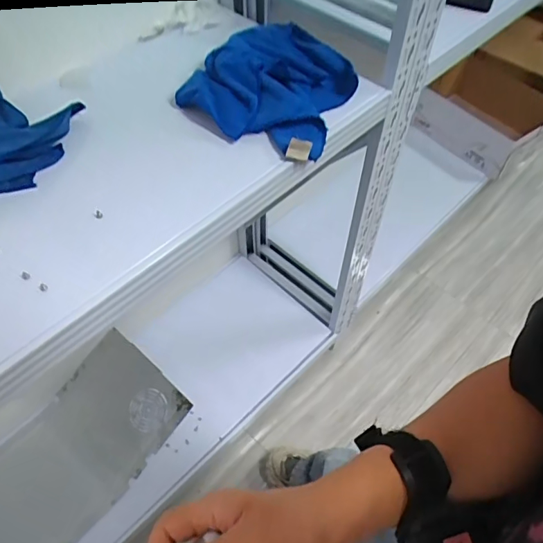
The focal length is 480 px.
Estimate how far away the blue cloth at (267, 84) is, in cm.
72.9
